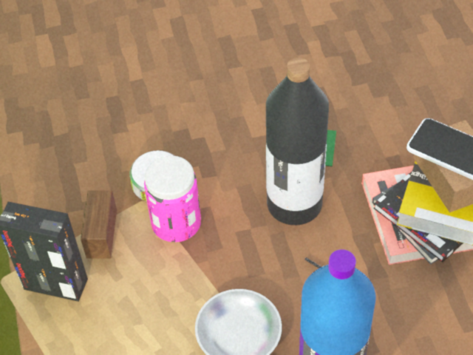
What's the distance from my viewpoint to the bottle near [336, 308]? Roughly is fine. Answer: The camera sees the bottle near [336, 308] at a depth of 1.1 m.
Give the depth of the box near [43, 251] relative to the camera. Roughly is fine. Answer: Looking through the camera, the box near [43, 251] is about 1.3 m away.
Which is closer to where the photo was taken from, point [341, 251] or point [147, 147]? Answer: In the comparison between point [341, 251] and point [147, 147], the closer to the camera is point [341, 251].
